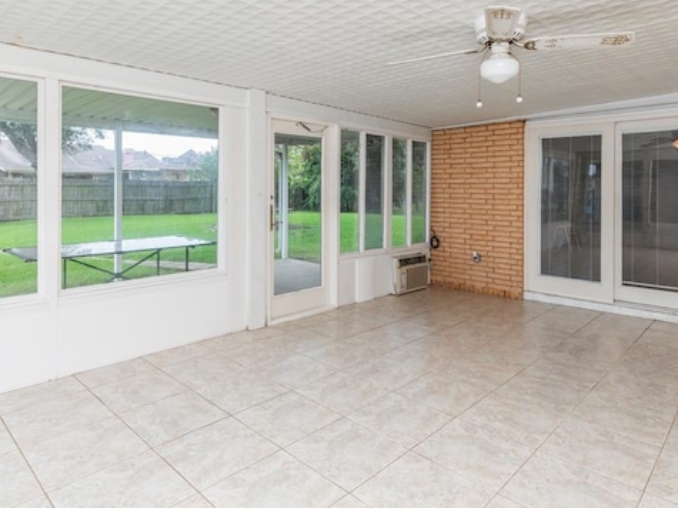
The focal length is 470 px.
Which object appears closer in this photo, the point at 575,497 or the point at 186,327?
the point at 575,497

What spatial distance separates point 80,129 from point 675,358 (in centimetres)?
522

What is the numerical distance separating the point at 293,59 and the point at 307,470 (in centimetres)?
285

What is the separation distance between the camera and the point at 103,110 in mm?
4026

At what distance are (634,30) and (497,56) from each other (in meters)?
1.12

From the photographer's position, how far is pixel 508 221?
614cm

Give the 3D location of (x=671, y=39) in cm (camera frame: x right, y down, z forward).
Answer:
(225, -146, 293)

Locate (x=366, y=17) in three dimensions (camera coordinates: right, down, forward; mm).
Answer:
(167, -1410, 2754)

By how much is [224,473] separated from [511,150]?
5227 mm

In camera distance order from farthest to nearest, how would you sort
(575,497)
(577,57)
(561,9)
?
1. (577,57)
2. (561,9)
3. (575,497)

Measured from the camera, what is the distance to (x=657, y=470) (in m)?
2.24

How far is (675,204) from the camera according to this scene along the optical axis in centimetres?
470

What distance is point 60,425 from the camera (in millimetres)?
3009

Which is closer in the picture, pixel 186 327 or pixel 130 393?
pixel 130 393

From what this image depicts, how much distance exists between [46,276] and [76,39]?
1.71 m

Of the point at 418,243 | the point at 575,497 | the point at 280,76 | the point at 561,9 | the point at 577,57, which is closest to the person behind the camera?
the point at 575,497

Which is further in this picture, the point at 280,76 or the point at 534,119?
the point at 534,119

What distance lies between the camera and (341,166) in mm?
5810

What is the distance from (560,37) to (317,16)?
1.38 meters

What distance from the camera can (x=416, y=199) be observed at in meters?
6.96

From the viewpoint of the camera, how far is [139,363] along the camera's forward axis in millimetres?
4043

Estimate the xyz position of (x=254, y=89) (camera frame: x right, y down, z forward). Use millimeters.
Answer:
(-811, -1621, 4664)

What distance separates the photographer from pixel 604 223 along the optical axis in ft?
17.2
